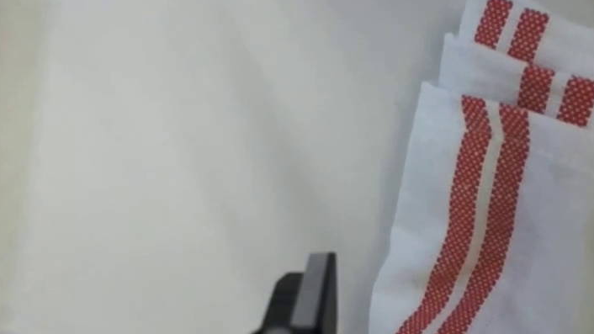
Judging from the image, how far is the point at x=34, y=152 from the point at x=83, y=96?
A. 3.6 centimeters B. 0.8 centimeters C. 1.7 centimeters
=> A.
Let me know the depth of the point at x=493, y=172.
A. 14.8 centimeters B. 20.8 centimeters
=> B.
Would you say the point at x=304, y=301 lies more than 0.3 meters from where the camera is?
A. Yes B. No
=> B.
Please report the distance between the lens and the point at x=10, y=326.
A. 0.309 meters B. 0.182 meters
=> A.
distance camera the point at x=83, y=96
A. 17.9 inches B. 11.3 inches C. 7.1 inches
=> B.
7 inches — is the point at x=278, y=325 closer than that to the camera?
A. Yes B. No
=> A.
